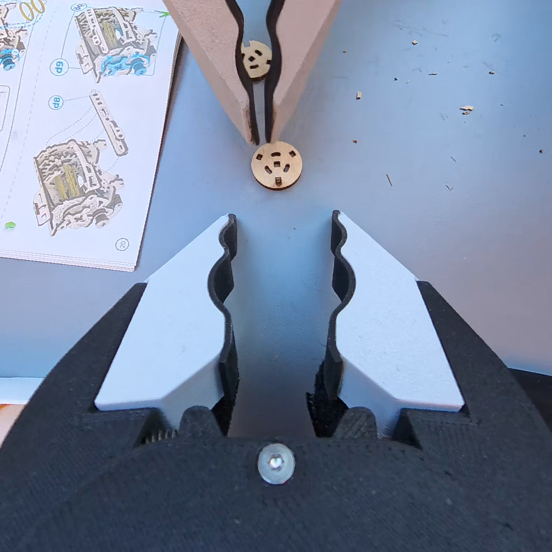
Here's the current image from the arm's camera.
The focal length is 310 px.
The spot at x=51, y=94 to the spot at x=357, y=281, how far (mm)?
Around 190 mm, point to point.
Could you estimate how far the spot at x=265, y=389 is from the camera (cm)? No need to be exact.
Looks like 15 cm.
